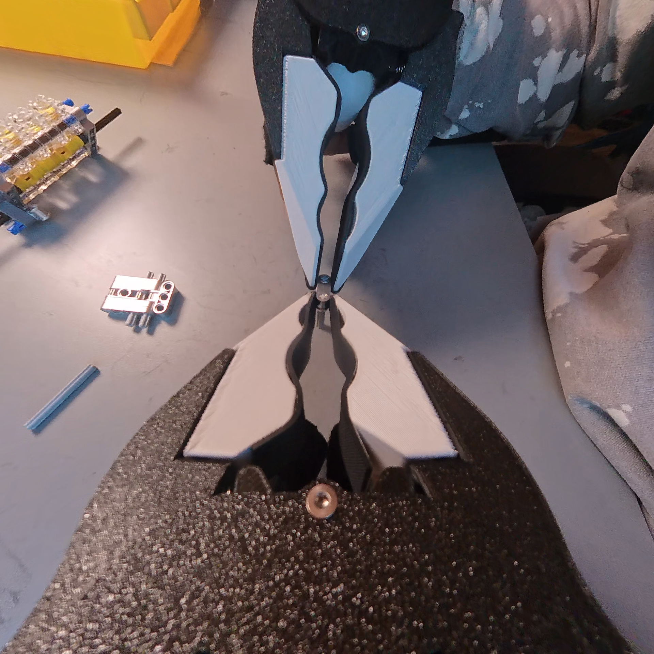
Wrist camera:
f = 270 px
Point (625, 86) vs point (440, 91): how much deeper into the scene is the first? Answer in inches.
4.1
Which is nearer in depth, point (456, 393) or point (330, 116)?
point (456, 393)
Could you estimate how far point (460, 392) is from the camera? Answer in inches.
3.2
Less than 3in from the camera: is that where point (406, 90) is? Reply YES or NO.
NO.
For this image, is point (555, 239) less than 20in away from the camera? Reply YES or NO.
YES.
